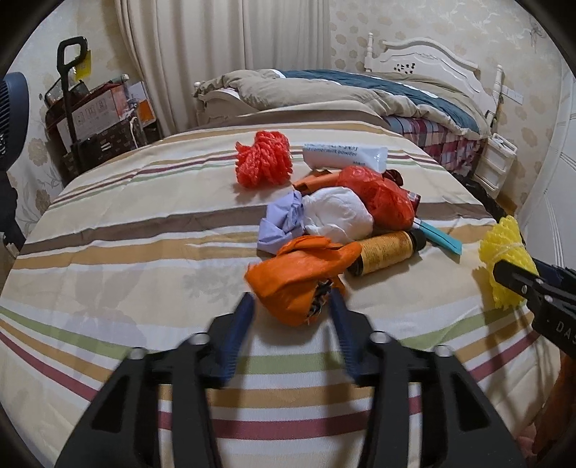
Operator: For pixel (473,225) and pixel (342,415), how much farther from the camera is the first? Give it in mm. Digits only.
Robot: 98
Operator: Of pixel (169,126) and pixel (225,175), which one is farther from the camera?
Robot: pixel (169,126)
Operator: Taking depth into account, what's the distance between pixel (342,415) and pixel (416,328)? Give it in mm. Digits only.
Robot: 75
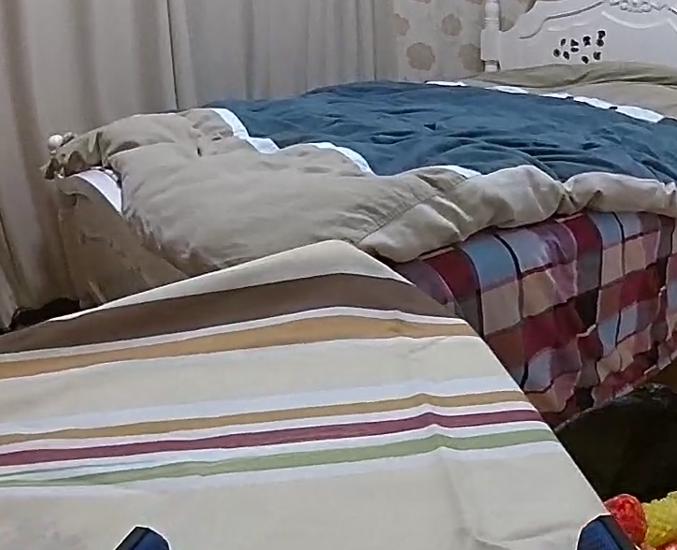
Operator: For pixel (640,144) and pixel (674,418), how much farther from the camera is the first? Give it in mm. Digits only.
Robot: 660
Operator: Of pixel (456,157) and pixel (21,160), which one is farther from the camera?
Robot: pixel (21,160)
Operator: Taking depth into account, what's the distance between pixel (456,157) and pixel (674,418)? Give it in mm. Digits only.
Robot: 419
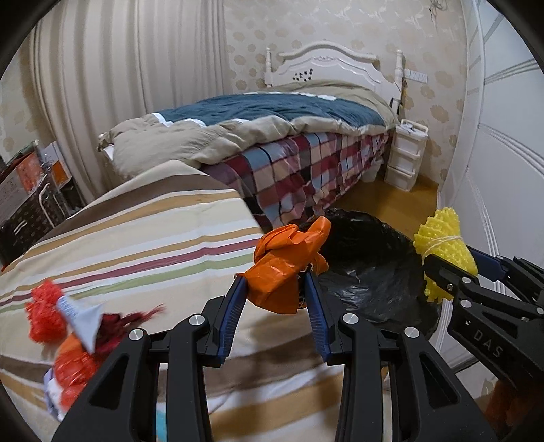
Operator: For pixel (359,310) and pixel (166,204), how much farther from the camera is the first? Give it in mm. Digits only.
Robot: 48
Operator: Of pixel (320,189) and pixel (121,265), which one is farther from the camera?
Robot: pixel (320,189)
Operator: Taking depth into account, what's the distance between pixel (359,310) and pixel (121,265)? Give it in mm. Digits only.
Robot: 374
